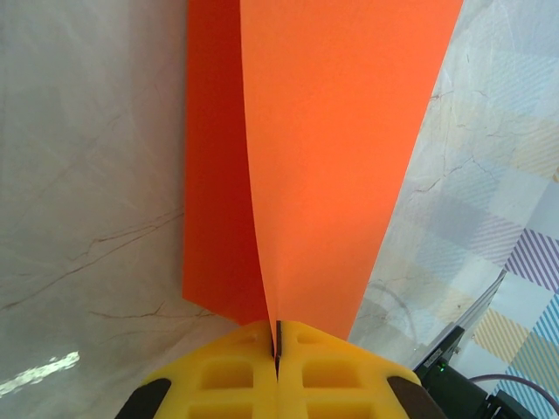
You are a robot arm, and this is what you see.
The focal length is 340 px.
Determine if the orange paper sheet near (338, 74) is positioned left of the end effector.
No.
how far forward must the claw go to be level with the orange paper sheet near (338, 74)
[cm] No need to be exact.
3
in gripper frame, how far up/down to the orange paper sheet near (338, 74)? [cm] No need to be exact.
up: 6
